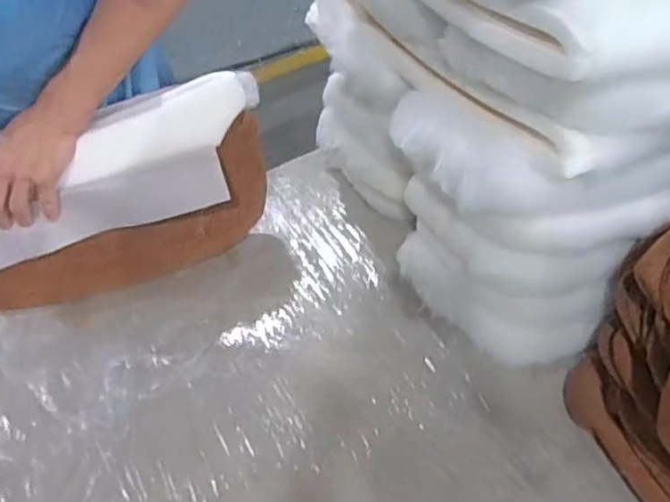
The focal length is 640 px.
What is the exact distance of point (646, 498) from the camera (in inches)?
24.59

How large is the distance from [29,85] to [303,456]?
507mm

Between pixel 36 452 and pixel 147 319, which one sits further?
pixel 147 319

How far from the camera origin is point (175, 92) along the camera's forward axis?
776mm

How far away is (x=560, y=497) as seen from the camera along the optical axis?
25.02 inches

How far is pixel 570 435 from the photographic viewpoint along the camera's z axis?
678 mm

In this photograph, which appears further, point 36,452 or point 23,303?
point 23,303

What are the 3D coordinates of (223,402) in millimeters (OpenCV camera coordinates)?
(-129, 175, 729)

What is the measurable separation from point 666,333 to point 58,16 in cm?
65.1

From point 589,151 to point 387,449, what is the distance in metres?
0.363

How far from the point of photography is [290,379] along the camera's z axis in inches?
29.41

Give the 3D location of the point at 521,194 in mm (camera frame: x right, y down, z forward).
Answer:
(173, -52, 596)

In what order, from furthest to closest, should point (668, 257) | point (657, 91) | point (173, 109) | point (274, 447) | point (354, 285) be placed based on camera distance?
1. point (354, 285)
2. point (173, 109)
3. point (274, 447)
4. point (668, 257)
5. point (657, 91)

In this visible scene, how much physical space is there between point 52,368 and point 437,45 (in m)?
0.583

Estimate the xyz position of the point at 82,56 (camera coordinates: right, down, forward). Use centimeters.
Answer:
(-27.4, -21.1, 68.0)

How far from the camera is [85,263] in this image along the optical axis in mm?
839

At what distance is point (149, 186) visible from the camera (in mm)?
773

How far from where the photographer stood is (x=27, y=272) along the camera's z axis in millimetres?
822

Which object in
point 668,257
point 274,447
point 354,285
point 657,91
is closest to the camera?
point 657,91

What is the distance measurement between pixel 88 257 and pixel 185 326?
6.41 inches

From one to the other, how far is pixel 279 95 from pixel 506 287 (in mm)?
1890

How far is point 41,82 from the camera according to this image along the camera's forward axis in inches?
27.57

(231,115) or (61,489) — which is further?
(231,115)
